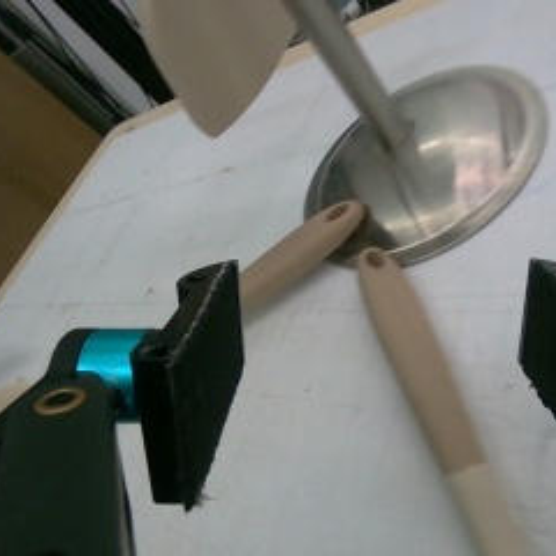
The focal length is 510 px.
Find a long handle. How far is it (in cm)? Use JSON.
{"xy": [397, 313], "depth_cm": 21.2}
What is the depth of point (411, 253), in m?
0.245
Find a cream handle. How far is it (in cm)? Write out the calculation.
Position in the image: (318, 237)
Endpoints: (287, 237), (311, 269)
Size in pixels = sqrt((311 - 287)**2 + (269 - 237)**2) = 40 px
Physical size ~ 2.1 cm
Depth = focal length * physical size / size in pixels = 510 * 2.1 / 40 = 26.8 cm
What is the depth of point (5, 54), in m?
1.805
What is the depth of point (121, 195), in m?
0.534
